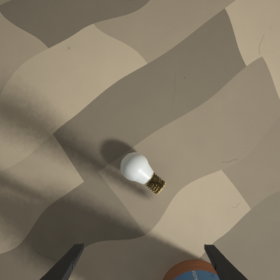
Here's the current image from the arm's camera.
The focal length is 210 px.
The range from the camera to the spot at pixel (12, 14) is 18.8 centimeters.
The distance from the camera to the spot at pixel (150, 14) is 18.5 centimeters.
As the crow flies, the spot at pixel (64, 56) to the bulb at (141, 172) is 12.4 centimeters.
From the lens, the bulb at (141, 172) is about 17.1 centimeters away.
The spot at pixel (25, 136) and the spot at pixel (12, 14) sit about 10.9 centimeters from each other.
